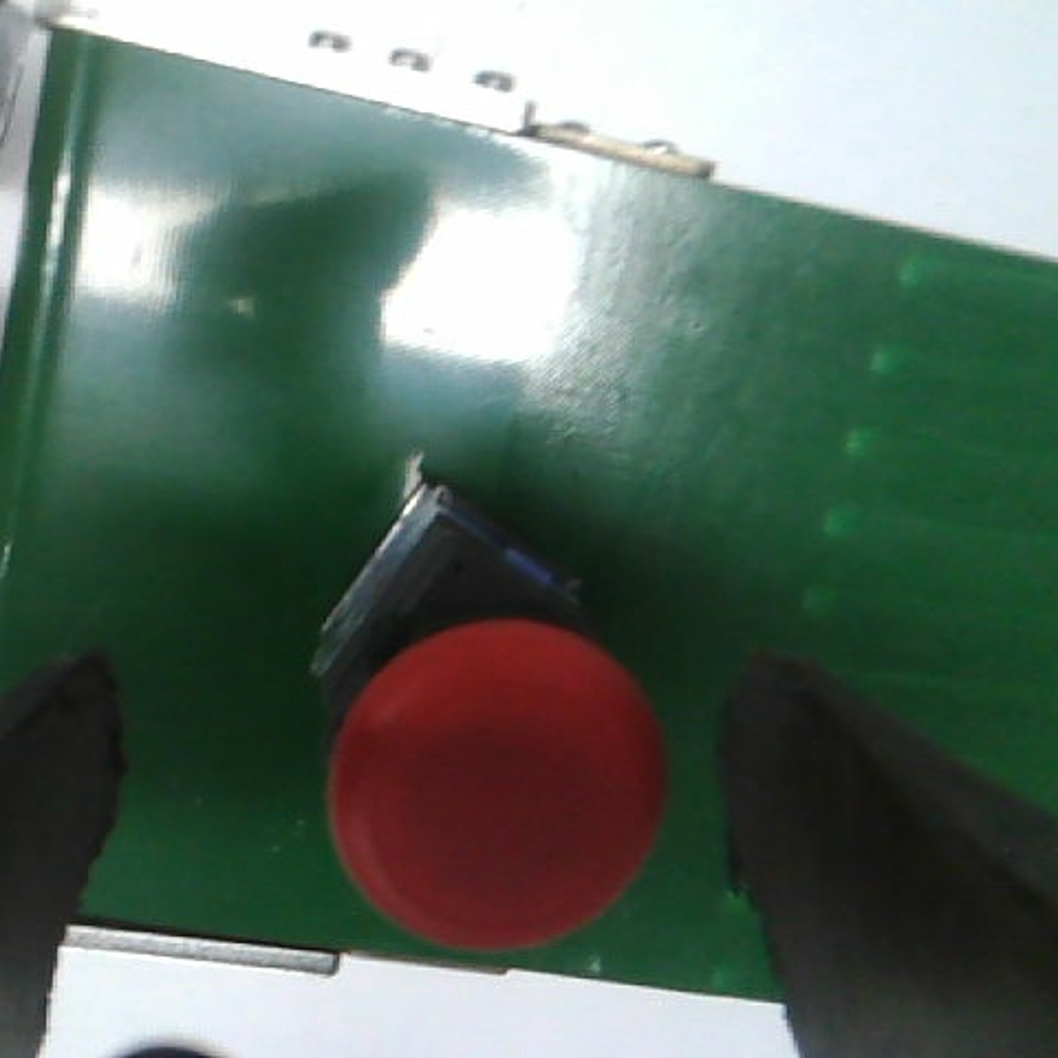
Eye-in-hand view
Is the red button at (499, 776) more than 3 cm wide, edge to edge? Yes.
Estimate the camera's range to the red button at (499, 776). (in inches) About 5.5 in from the camera.
